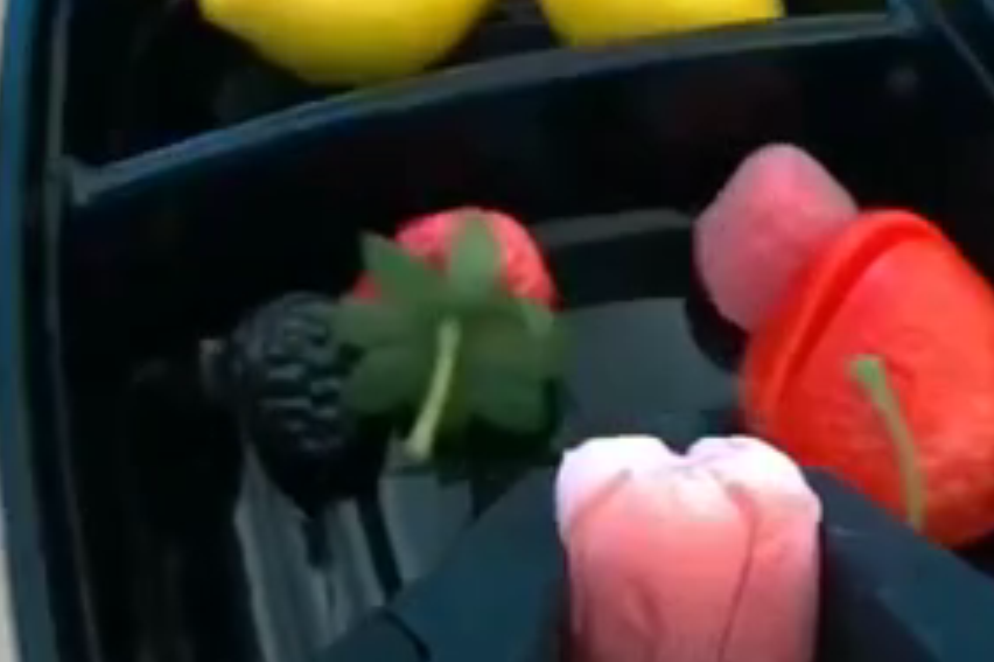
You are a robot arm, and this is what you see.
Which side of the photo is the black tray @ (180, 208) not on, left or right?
Right
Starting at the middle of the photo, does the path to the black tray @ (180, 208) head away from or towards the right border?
Away from
